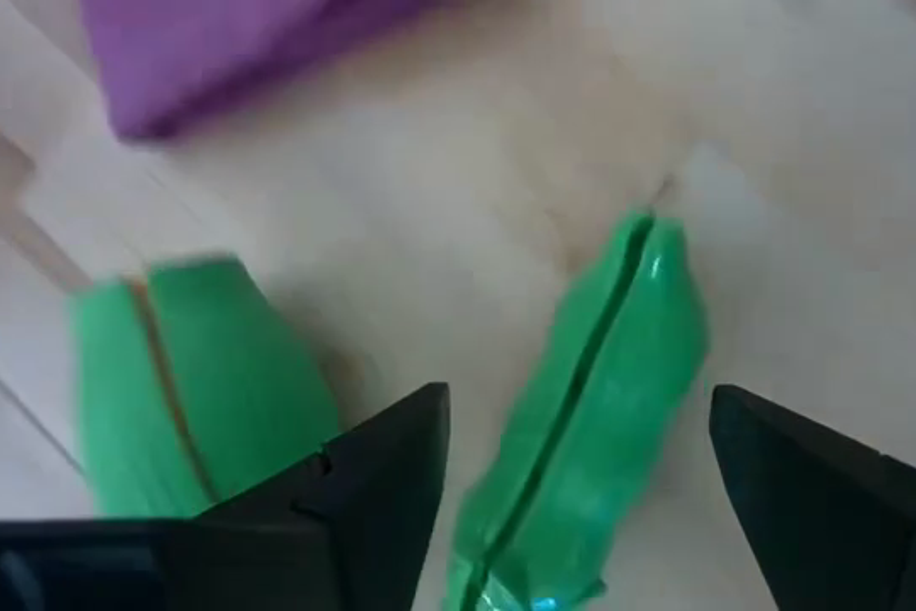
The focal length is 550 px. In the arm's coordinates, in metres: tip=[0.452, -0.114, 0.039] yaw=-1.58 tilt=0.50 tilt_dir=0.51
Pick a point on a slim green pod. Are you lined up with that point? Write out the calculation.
Slim green pod: at (587, 408)
Going straight down, the gripper lands at: (585, 405)
Gap right in the picture ≈ 0.001 m
Gap up in the picture ≈ 0.000 m
Picture right, in the arm's axes = (cos(yaw), sin(yaw)) = (cos(-1.58), sin(-1.58)) = (-0.009, -1.000)
Picture up, in the arm's axes = (-sin(yaw), cos(yaw)) = (1.000, -0.009)
Move = gap right × picture right + gap up × picture up = 0.001 × (-0.009, -1.000) + 0.000 × (1.000, -0.009) = (0.000, -0.001) m
Goal = tip + move = (0.452, -0.114) + (0.000, -0.001) = (0.452, -0.115) m
Length of the move = √(0.000² + (-0.001)²) = 0.001 m
Lined up (within 0.02 m)? 0.001 < 0.02, so yes
